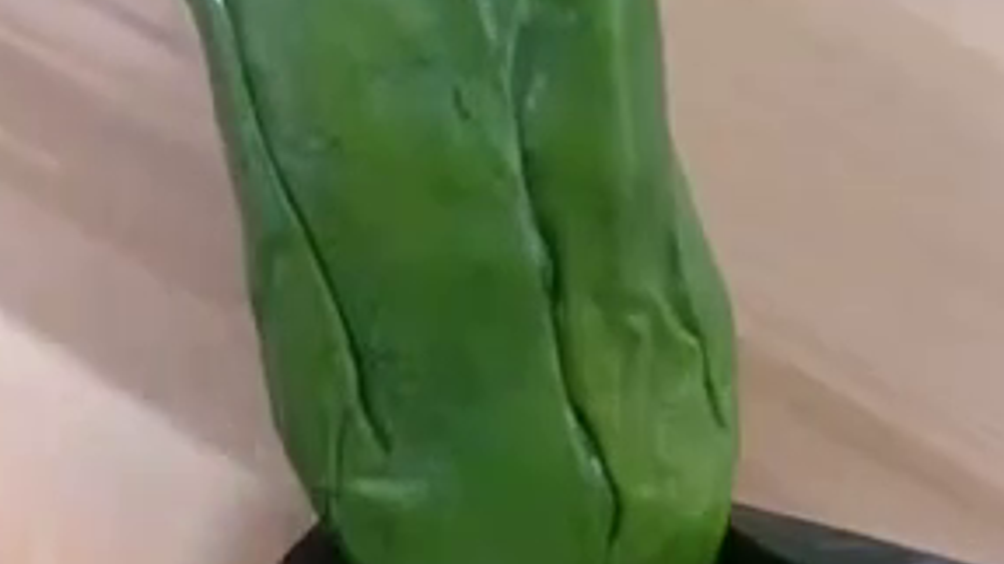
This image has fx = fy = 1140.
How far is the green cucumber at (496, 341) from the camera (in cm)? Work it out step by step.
Actual span ≈ 3.5 cm
Endpoints: (269, 378), (728, 305)
Span in the image = √((728 − 269)² + (378 − 305)²) = 465 px
Distance from the camera = focal length × actual span ÷ span in the image = 1140 × 3.5 ÷ 465 = 8.6 cm
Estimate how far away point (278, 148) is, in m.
0.08
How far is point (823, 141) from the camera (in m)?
0.13
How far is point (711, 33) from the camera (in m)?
0.13
